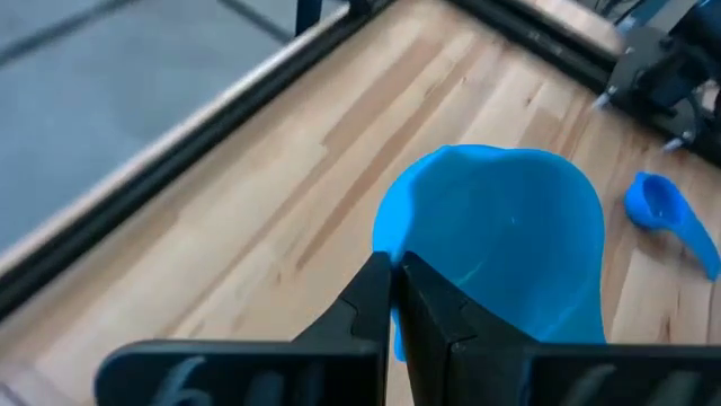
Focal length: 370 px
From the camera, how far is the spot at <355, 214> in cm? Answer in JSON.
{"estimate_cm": 35.1}
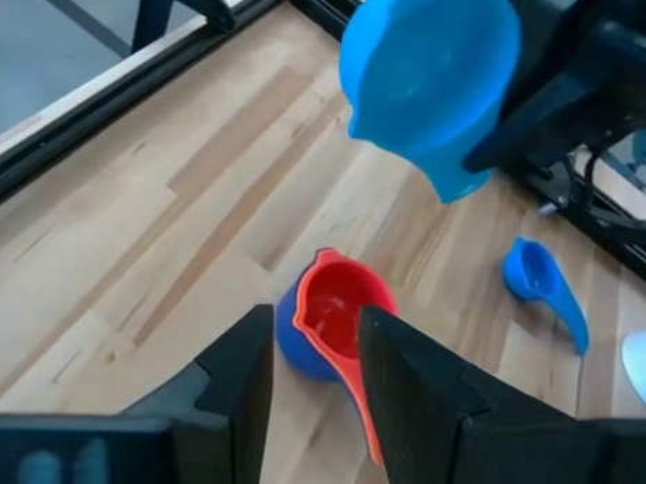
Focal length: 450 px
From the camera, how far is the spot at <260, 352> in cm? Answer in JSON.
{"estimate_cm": 7.9}
